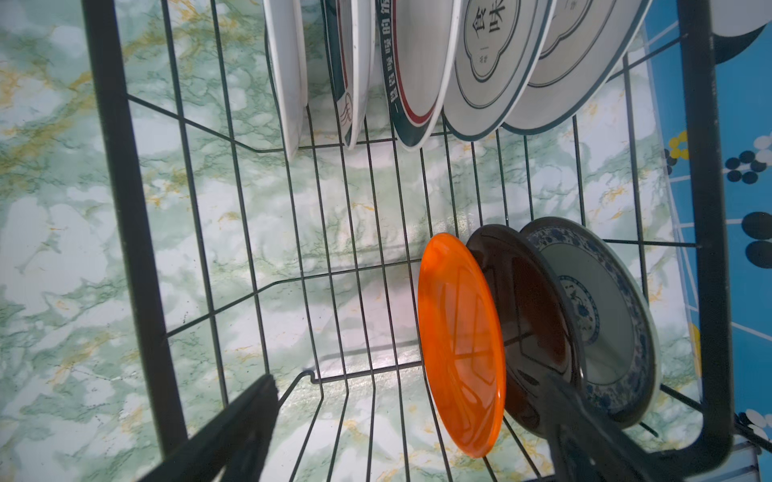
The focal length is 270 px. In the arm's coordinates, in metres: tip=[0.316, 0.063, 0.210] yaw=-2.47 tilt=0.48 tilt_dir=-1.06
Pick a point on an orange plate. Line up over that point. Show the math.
Orange plate: at (451, 305)
Where the gripper would land: (386, 289)
Offset right in the picture ≈ 0.047 m
Offset up in the picture ≈ 0.003 m
Picture right, in the arm's axes = (cos(yaw), sin(yaw)) = (cos(-2.47), sin(-2.47)) = (-0.783, -0.622)
Picture up, in the arm's axes = (-sin(yaw), cos(yaw)) = (0.622, -0.783)
Move = offset right × picture right + offset up × picture up = 0.047 × (-0.783, -0.622) + 0.003 × (0.622, -0.783) = (-0.035, -0.032) m
Goal = tip + move = (0.316, 0.063) + (-0.035, -0.032) = (0.281, 0.031) m
Length of the move = √((-0.035)² + (-0.032)²) = 0.047 m
Lined up already (within 0.02 m)? 0.047 ≥ 0.02, so no
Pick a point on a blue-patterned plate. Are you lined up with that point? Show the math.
Blue-patterned plate: at (601, 288)
Where the gripper would land: (386, 289)
Offset right in the picture ≈ 0.149 m
Offset up in the picture ≈ 0.018 m
Picture right, in the arm's axes = (cos(yaw), sin(yaw)) = (cos(-2.47), sin(-2.47)) = (-0.783, -0.622)
Picture up, in the arm's axes = (-sin(yaw), cos(yaw)) = (0.622, -0.783)
Move = offset right × picture right + offset up × picture up = 0.149 × (-0.783, -0.622) + 0.018 × (0.622, -0.783) = (-0.105, -0.107) m
Goal = tip + move = (0.316, 0.063) + (-0.105, -0.107) = (0.211, -0.044) m
Length of the move = √((-0.105)² + (-0.107)²) = 0.150 m
Lined up (within 0.02 m)? 0.150 ≥ 0.02, so no
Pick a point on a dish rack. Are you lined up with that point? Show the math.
Dish rack: at (695, 459)
Where the gripper would land: (386, 289)
Offset right in the picture ≈ 0.168 m
Offset up in the picture ≈ -0.065 m
Picture right, in the arm's axes = (cos(yaw), sin(yaw)) = (cos(-2.47), sin(-2.47)) = (-0.783, -0.622)
Picture up, in the arm's axes = (-sin(yaw), cos(yaw)) = (0.622, -0.783)
Move = offset right × picture right + offset up × picture up = 0.168 × (-0.783, -0.622) + (-0.065) × (0.622, -0.783) = (-0.172, -0.054) m
Goal = tip + move = (0.316, 0.063) + (-0.172, -0.054) = (0.144, 0.009) m
Length of the move = √((-0.172)² + (-0.054)²) = 0.180 m
Lined up (within 0.02 m)? 0.180 ≥ 0.02, so no
